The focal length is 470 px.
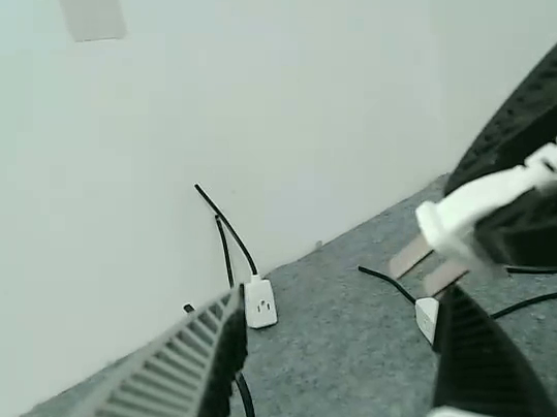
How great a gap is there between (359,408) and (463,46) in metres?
0.61

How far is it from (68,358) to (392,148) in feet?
1.74

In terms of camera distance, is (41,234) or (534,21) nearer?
(41,234)

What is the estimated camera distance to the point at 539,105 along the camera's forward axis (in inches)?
4.69

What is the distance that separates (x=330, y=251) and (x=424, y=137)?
26.3 centimetres

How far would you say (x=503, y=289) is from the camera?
0.49 m

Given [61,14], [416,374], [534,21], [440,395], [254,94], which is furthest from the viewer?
[534,21]

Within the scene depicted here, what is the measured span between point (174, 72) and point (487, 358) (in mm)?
492

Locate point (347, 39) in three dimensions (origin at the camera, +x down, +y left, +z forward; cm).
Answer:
(-23.4, -9.6, 64.7)

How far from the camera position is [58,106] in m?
0.47

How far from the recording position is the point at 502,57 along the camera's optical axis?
708 mm

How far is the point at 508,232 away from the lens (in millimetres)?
96

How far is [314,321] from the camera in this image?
1.706 ft

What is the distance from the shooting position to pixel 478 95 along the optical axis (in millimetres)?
763

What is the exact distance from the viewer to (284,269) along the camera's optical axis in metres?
0.65

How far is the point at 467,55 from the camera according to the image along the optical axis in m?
0.75

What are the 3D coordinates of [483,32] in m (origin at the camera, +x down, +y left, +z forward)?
(-0.270, -0.314, 0.712)

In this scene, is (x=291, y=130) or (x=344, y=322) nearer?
(x=344, y=322)

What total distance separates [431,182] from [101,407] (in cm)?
78.2

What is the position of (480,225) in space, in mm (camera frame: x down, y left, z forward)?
(4, -45, 103)

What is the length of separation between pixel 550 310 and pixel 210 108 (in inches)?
16.46

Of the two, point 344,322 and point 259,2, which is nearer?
point 344,322

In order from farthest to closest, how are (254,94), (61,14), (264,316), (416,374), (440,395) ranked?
(254,94) > (264,316) > (61,14) > (416,374) > (440,395)
